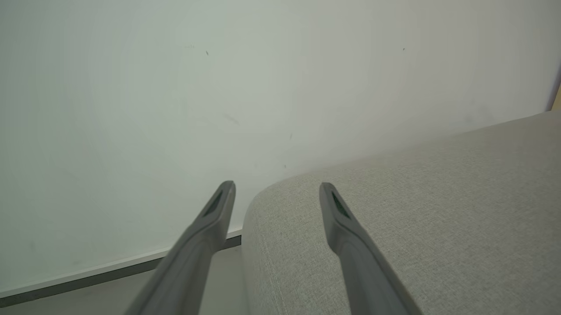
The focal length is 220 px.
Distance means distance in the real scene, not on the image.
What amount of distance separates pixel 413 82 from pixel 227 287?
842 mm

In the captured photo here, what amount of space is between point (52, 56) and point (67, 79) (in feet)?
0.166

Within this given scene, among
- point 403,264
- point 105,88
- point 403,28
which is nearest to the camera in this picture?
point 403,264

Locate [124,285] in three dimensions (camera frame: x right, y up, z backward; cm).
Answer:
(-48.0, -34.7, -65.7)

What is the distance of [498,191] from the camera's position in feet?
0.820

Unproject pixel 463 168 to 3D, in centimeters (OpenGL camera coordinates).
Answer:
(27.5, 0.9, -30.5)

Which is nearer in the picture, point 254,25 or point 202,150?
point 254,25

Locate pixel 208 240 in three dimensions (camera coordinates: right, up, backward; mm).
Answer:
(-26, -25, -80)

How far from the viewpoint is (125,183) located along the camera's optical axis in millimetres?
572

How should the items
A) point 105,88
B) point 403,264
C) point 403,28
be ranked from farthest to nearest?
point 403,28
point 105,88
point 403,264

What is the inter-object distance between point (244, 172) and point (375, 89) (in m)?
0.470

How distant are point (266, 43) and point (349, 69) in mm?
243

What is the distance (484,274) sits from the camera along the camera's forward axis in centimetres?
17.6

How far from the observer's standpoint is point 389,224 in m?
0.253

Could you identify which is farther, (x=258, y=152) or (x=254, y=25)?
(x=258, y=152)

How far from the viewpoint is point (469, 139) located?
38.3 centimetres

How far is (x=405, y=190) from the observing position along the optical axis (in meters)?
0.297

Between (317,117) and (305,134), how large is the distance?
0.204 ft

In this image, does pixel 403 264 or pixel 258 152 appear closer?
pixel 403 264

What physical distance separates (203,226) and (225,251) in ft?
2.352

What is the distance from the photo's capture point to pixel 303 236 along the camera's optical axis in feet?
0.912

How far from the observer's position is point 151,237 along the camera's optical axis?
0.659 meters

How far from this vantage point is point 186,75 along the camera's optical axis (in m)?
0.509
